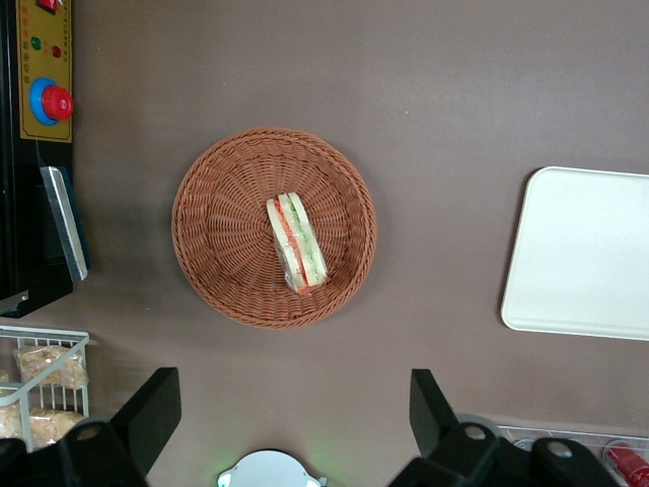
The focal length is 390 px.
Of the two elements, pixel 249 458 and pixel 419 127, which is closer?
pixel 419 127

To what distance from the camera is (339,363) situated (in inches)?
26.27

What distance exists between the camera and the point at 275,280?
62.2cm

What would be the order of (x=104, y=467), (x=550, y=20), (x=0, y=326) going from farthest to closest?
(x=0, y=326) > (x=550, y=20) > (x=104, y=467)

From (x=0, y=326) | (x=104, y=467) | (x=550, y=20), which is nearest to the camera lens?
(x=104, y=467)

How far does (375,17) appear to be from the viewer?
0.540 meters

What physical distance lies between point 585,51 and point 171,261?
682 mm

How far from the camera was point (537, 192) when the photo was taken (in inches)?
23.35

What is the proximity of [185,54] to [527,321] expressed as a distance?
26.19 inches

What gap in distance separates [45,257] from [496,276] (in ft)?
2.173

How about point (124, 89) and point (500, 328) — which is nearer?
point (124, 89)

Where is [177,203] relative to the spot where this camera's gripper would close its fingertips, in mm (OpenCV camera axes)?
(-198, -116, 390)

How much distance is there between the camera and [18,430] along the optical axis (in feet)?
1.767

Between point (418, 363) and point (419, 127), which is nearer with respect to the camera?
point (419, 127)

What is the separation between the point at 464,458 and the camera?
9.4 centimetres

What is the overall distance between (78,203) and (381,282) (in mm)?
488

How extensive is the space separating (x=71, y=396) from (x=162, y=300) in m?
0.231

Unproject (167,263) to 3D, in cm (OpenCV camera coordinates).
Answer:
(-25.4, 2.3, 62.6)

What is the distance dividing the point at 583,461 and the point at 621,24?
26.28 inches

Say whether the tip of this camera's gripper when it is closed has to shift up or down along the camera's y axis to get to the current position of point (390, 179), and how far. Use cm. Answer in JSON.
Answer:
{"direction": "up", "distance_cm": 15.8}

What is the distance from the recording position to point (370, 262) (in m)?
0.569

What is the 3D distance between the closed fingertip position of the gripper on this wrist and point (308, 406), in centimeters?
57.0

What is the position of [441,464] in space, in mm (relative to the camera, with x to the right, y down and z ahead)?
(26, 50, 90)

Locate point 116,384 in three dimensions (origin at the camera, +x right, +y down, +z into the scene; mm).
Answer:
(-366, 234, 678)

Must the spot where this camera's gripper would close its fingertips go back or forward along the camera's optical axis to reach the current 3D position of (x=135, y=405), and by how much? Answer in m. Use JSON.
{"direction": "back", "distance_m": 0.045}

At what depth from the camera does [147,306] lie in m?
0.644

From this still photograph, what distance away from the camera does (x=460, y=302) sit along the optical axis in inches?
25.18
